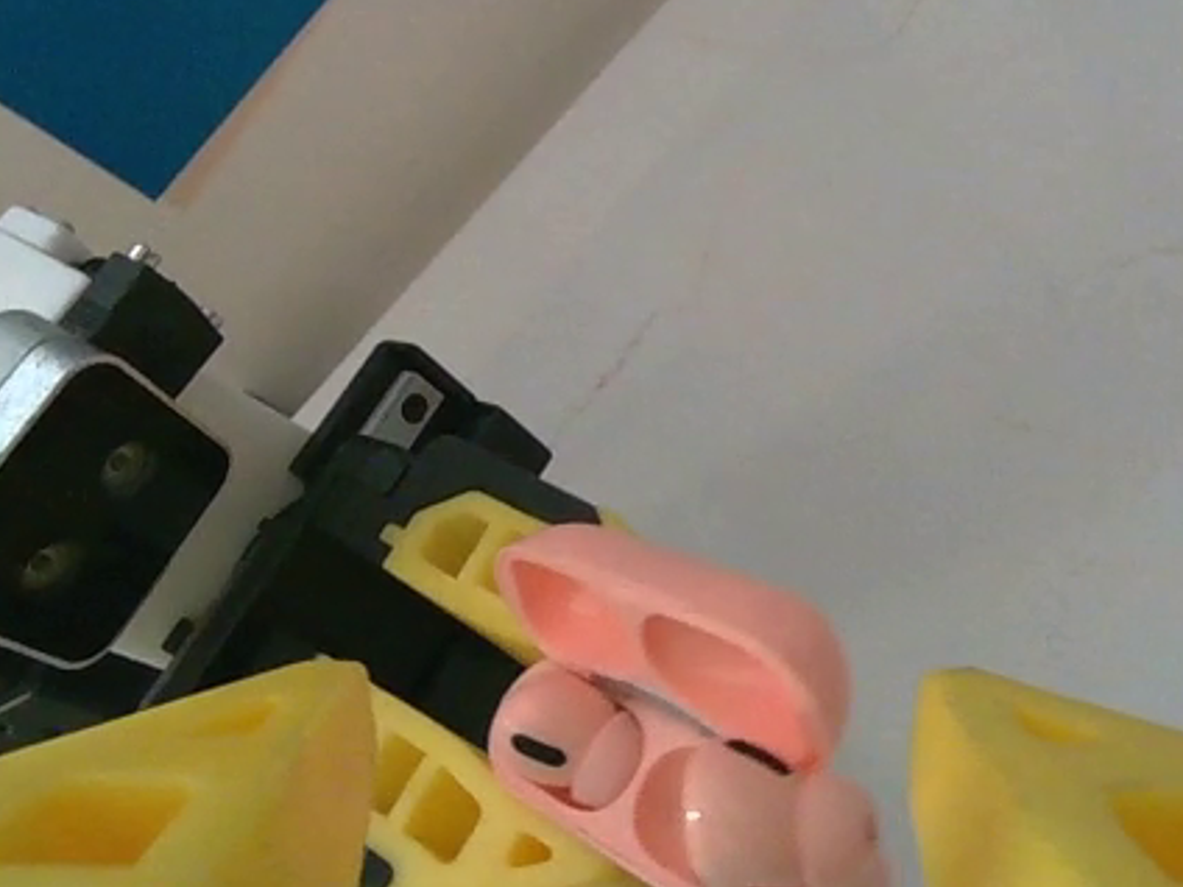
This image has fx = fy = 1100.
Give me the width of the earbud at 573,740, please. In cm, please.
I'd put it at 1.4 cm.

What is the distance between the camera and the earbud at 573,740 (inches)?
Estimated at 5.8 in.

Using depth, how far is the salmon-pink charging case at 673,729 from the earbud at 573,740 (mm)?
Estimated: 14 mm.

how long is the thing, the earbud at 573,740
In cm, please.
I'd guess 2.0 cm.

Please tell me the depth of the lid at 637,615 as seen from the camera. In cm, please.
Depth: 14.2 cm.

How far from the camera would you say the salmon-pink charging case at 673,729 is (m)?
I'd estimate 0.145 m.

